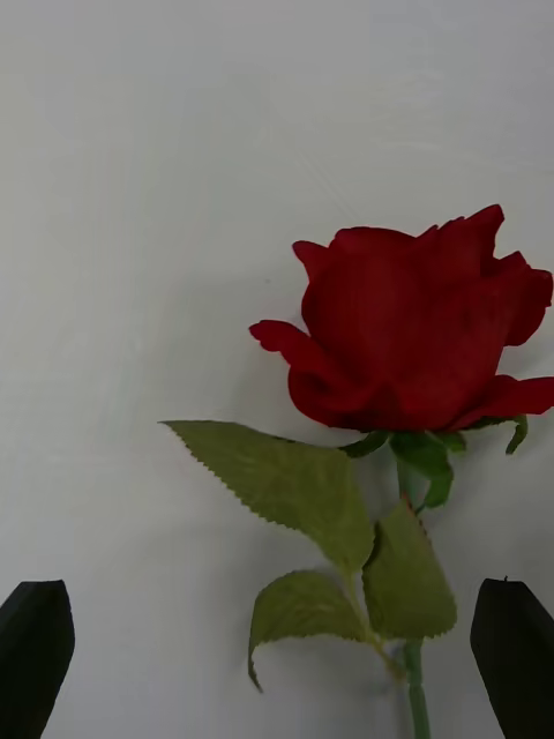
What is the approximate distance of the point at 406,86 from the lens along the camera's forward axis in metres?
0.190

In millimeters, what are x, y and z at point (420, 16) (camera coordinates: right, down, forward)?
(63, -154, 194)

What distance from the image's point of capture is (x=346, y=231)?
0.416 feet

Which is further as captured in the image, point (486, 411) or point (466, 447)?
point (466, 447)

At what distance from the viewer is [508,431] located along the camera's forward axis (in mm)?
173

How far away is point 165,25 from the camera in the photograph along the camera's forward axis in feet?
0.632

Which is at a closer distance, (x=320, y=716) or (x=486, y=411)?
(x=486, y=411)

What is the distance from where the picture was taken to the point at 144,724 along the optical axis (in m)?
0.159

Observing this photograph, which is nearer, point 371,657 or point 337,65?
point 371,657

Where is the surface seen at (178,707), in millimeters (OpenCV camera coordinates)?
(-34, 121, 160)

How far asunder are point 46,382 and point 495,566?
18.3cm

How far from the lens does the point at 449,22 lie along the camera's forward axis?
194 millimetres

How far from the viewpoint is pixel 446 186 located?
0.185 meters

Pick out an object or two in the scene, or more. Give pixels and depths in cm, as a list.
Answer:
- table [140,231]: 18.1 cm

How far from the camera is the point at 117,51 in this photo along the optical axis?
7.52 inches

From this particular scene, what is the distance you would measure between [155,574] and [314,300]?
0.116 metres

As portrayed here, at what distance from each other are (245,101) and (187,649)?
0.712ft

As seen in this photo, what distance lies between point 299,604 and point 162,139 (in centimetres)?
18.8
